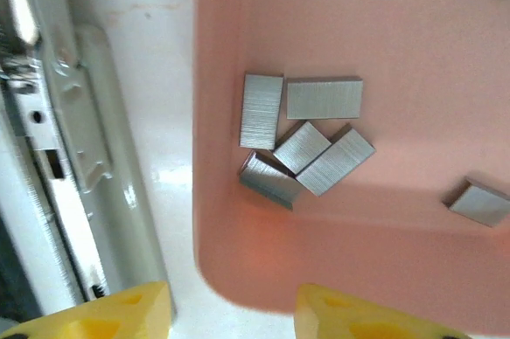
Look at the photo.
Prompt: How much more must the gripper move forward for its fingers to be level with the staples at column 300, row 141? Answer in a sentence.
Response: The staples at column 300, row 141 lies ahead of the gripper tips, along the gripper axis, by 1.7 in.

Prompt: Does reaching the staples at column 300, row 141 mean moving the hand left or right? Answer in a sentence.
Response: To line up with the staples at column 300, row 141, the gripper must shift right.

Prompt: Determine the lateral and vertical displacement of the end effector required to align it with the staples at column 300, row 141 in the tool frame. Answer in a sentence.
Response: The sideways and vertical offset from the gripper's axis to the staples at column 300, row 141 is 0.9 in to the right and 1.2 in up.

